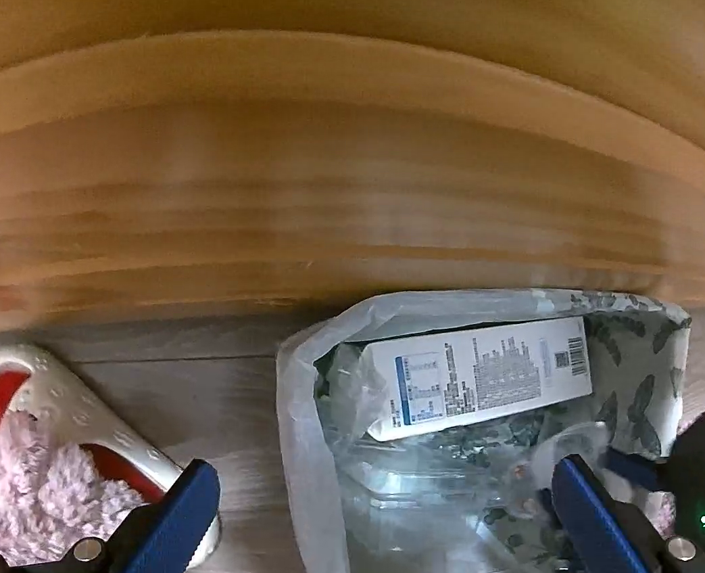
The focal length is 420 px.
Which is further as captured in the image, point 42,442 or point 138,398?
point 138,398

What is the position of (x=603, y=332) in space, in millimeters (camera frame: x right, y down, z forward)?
(213, 33, 306)

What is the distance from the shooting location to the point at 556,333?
1.031 feet

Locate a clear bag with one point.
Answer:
(300, 433)

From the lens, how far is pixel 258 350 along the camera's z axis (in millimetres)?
365

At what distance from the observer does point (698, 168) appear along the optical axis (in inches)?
2.34

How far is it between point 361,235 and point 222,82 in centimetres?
6.6

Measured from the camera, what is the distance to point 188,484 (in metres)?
0.089

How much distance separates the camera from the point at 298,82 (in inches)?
1.80

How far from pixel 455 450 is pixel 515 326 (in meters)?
0.126

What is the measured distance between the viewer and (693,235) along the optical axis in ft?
0.326

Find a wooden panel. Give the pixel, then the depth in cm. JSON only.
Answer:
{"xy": [356, 176], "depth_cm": 7.2}

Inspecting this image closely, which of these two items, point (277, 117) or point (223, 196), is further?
point (223, 196)

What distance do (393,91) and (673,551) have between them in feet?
0.317

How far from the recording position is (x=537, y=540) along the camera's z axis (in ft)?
0.811

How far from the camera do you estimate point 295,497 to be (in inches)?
6.89

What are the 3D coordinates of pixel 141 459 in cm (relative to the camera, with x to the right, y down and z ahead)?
(-17.8, 13.5, 29.0)

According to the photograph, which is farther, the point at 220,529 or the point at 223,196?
the point at 220,529

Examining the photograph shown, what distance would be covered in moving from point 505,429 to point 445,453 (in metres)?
0.071
